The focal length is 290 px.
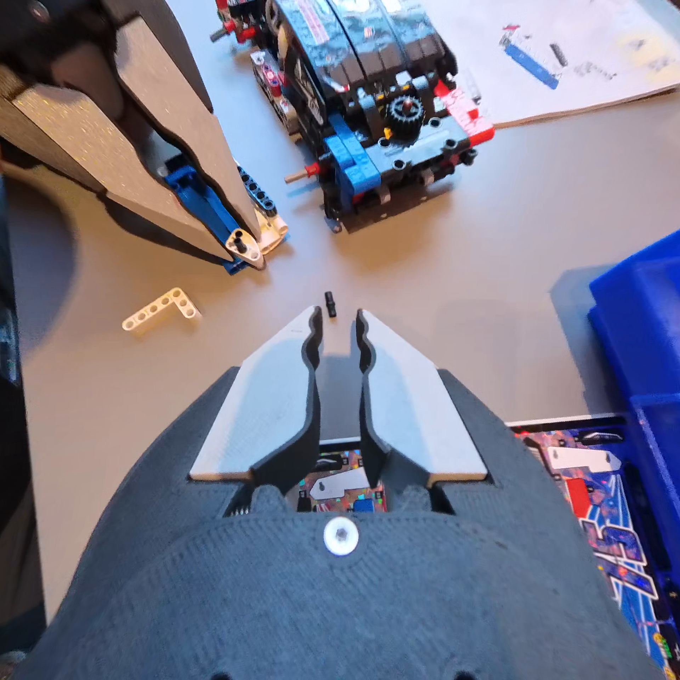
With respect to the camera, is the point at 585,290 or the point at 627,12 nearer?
the point at 585,290

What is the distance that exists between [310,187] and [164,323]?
13.6cm

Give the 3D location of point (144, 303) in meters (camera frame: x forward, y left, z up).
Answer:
(0.181, 0.124, 0.023)

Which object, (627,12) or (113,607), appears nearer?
(113,607)

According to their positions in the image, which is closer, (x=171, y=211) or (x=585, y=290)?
(x=171, y=211)

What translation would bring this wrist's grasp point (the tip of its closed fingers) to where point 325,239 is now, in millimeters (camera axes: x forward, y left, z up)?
(41, 9, 54)

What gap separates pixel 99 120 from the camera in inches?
5.08

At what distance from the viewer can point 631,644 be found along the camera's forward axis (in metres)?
0.042

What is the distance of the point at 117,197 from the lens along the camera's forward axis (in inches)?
5.48

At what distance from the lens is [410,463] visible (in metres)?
0.066

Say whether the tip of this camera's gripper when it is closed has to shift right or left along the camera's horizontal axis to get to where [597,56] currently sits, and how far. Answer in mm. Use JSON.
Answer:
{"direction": "right", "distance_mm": 213}

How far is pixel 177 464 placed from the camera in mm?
65

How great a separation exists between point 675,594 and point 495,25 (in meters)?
0.411

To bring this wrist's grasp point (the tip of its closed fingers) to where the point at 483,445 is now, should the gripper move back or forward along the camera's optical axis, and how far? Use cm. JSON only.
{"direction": "back", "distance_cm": 8.2}

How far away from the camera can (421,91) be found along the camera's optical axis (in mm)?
157

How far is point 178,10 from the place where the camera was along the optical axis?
25.8cm

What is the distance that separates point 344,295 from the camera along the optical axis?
0.600ft

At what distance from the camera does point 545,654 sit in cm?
3.8

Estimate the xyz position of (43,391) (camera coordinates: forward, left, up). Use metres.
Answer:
(0.166, 0.173, -0.030)

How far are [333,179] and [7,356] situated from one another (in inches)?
11.36

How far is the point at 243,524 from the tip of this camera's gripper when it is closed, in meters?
0.113

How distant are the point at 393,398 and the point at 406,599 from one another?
0.047m

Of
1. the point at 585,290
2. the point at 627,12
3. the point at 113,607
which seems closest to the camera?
the point at 113,607

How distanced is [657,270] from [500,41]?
248 mm

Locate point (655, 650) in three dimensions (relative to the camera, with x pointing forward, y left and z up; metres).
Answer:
(0.132, -0.146, -0.144)

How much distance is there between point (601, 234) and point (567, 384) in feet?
0.362

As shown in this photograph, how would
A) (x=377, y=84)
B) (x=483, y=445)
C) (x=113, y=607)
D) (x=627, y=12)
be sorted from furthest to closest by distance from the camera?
(x=627, y=12)
(x=377, y=84)
(x=483, y=445)
(x=113, y=607)
